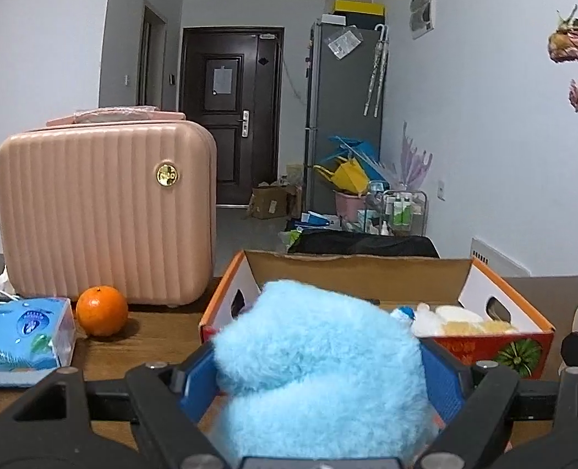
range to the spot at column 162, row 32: 3.65 metres
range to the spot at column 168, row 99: 4.12 metres
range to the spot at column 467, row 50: 1.56 metres
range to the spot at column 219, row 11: 4.19 metres
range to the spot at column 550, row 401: 0.08 metres
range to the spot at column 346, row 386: 0.12 metres
